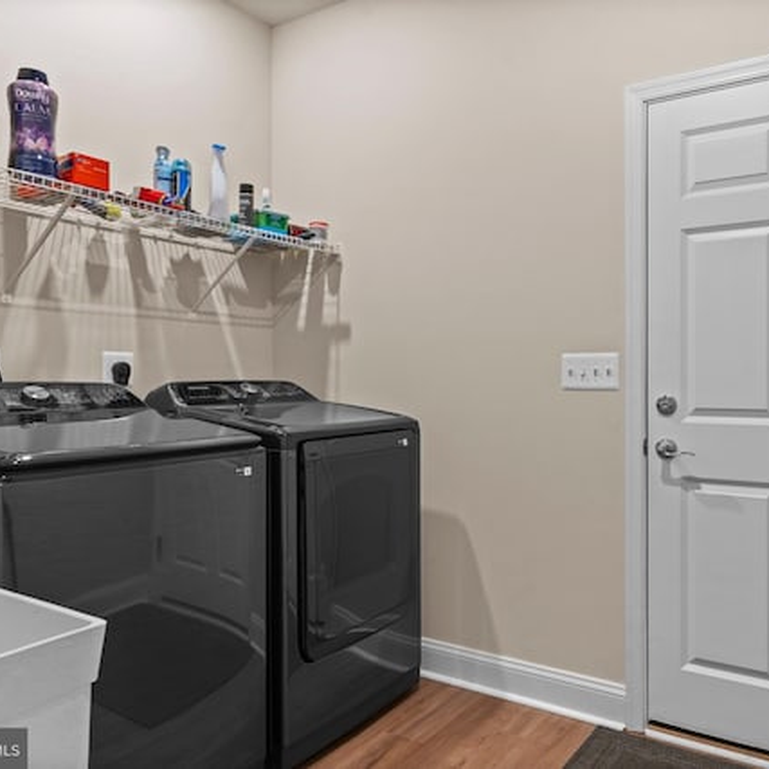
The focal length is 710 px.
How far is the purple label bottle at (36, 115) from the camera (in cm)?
195.1
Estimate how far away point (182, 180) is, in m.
2.395
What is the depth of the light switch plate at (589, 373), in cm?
225.6
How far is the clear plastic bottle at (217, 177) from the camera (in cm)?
251.0
